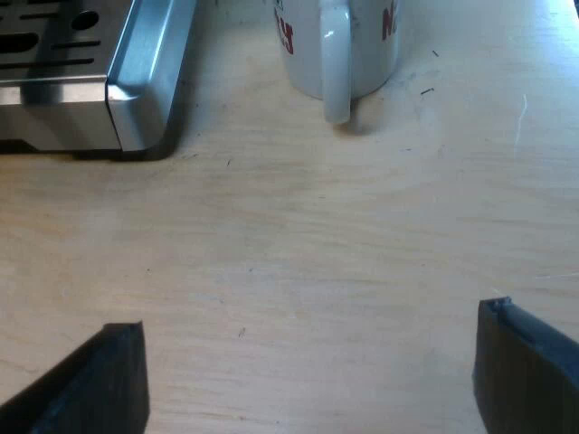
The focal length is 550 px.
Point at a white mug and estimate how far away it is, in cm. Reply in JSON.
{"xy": [334, 45], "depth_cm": 30.1}
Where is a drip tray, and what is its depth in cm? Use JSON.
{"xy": [135, 81], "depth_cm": 33.0}
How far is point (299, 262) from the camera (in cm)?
31.4
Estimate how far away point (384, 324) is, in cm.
29.0
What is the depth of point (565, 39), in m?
0.380
